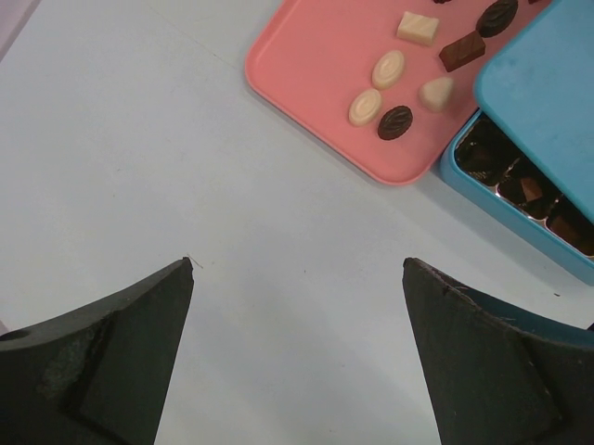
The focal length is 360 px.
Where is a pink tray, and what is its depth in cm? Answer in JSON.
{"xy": [314, 56], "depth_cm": 37.0}
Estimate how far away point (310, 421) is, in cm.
36.0
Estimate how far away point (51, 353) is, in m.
0.067
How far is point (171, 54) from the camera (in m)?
0.412
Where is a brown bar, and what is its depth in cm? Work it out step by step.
Pixel: (465, 50)
Opposite edges: (457, 41), (468, 62)
Span in pixels = √((468 − 457)² + (62 − 41)²) = 24 px
True span ≈ 2.2 cm
Depth = focal length × true span / span in pixels = 360 × 2.2 / 24 = 33.0 cm
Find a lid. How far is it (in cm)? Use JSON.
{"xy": [535, 88], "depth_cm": 26.4}
